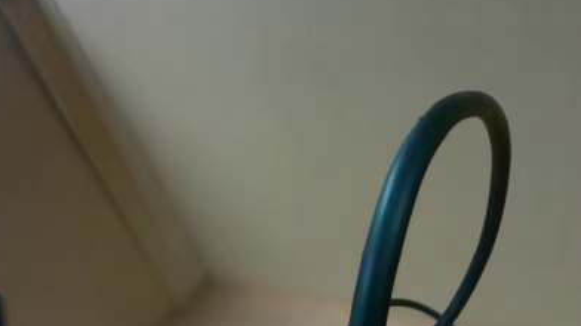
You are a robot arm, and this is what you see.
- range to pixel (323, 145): 758 mm
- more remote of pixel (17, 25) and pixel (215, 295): Pixel (215, 295)
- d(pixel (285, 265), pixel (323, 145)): 352 mm
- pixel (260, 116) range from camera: 807 mm
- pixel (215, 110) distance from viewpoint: 864 mm
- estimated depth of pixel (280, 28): 691 mm
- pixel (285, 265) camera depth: 1005 mm
